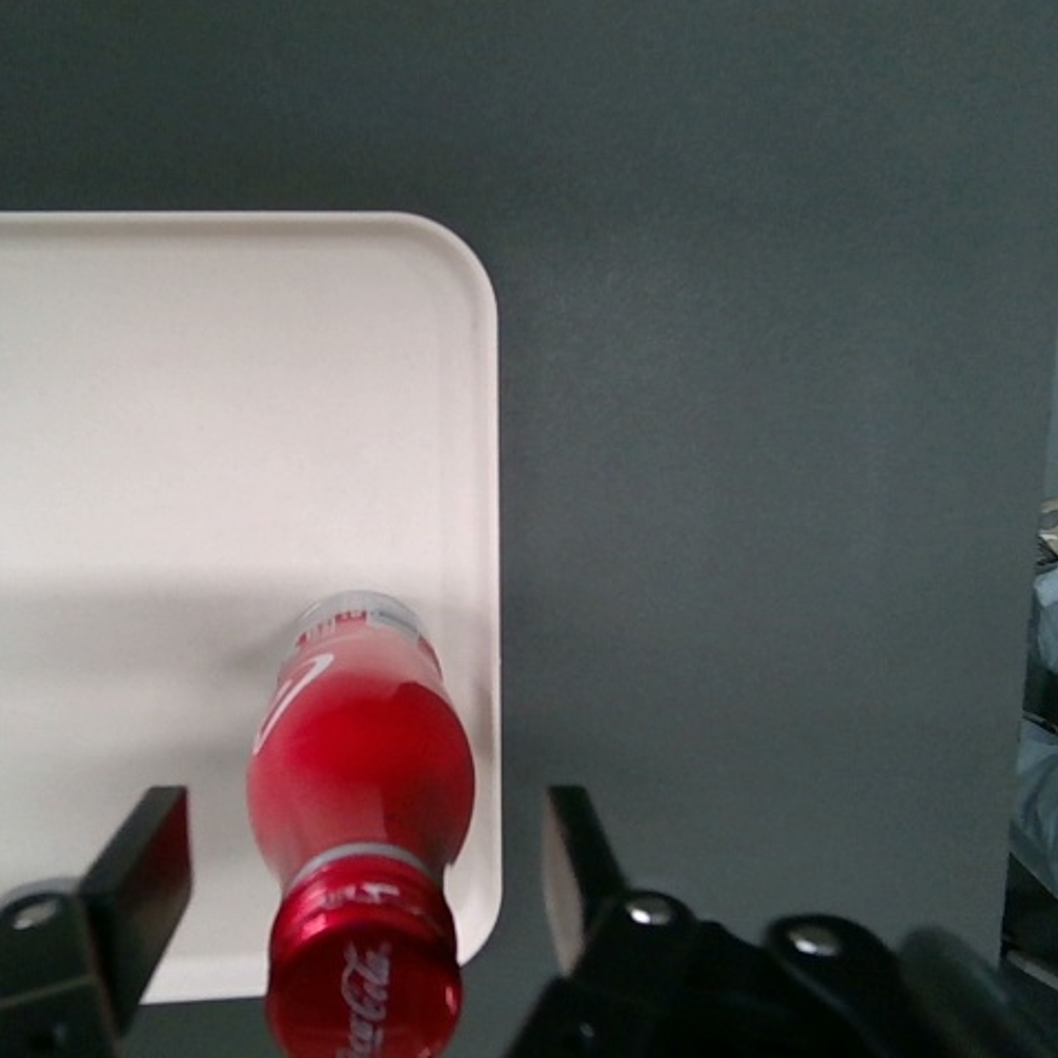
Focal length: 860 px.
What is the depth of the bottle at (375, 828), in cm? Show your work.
Physical size ≈ 4.5 cm
Opposite edges: (253, 828), (469, 828)
Apparent size = 469 − 253 = 216 px
Distance from the camera = focal length × physical size / apparent size = 860 × 4.5 / 216 = 17.9 cm
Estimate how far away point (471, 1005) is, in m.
0.314
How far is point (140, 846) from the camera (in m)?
0.123
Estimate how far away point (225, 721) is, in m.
0.296
